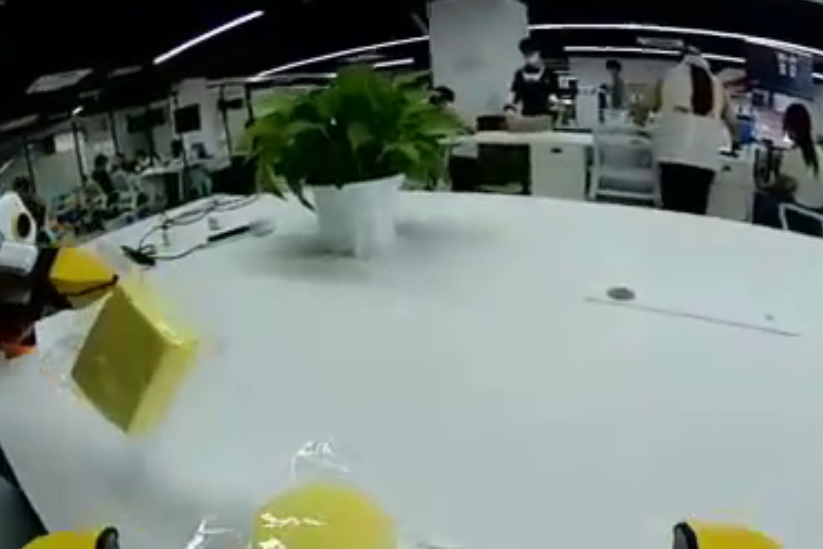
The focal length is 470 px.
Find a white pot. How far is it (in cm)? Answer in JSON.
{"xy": [357, 213], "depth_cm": 76.2}
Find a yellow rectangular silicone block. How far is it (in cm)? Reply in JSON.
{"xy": [136, 357], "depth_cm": 25.8}
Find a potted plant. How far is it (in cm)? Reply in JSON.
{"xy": [377, 131], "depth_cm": 69.3}
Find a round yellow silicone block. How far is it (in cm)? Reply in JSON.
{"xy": [328, 545], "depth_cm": 22.7}
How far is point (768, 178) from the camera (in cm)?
209.7
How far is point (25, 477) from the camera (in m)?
0.327
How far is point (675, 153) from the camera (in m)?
2.146
